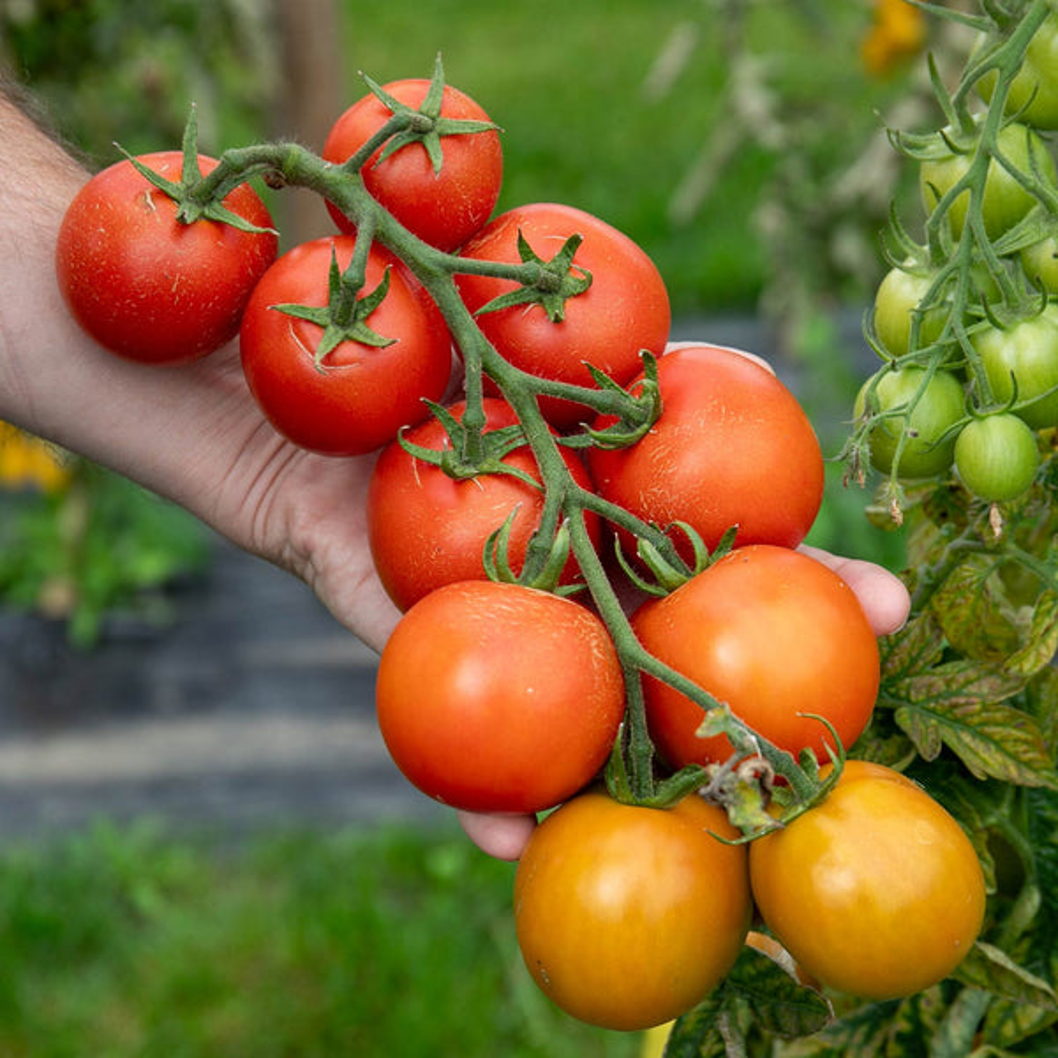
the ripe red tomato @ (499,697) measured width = 5 centimetres
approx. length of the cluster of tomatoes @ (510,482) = 25 centimetres
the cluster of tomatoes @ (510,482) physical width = 12 centimetres
